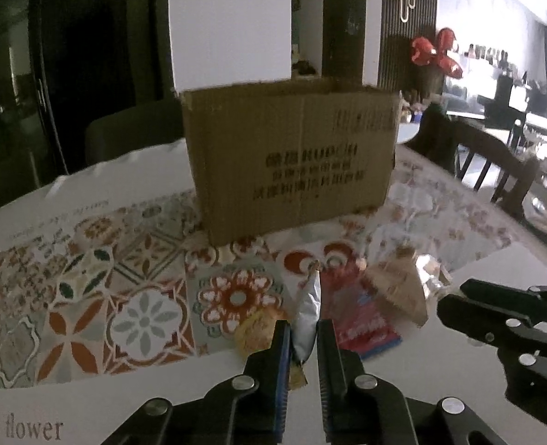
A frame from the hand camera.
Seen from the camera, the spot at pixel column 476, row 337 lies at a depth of 10.1 cm.
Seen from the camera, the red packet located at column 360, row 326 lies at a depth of 19.2 cm.
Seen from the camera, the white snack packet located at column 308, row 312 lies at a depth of 11.7 cm.
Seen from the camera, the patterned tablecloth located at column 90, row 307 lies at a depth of 24.0 cm.
